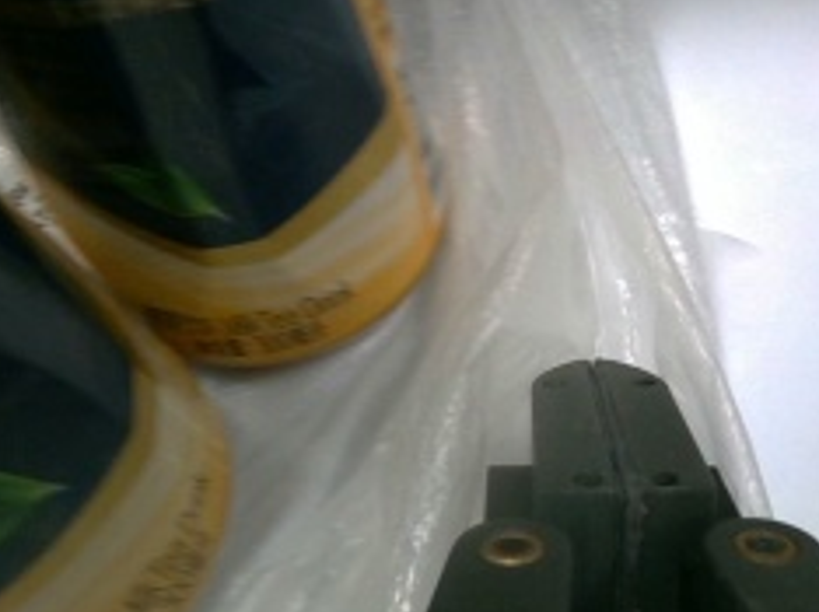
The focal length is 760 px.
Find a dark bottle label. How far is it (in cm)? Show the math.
Pixel: (180, 68)
Opposite edges: (5, 103), (386, 103)
Size in the image = 386 - 5 = 381 px
Real size ≈ 4.6 cm
Depth = focal length × real size / size in the image = 760 × 4.6 / 381 = 9.2 cm
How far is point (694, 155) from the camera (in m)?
0.15
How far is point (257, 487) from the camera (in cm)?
9.7
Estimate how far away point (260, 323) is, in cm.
11.5
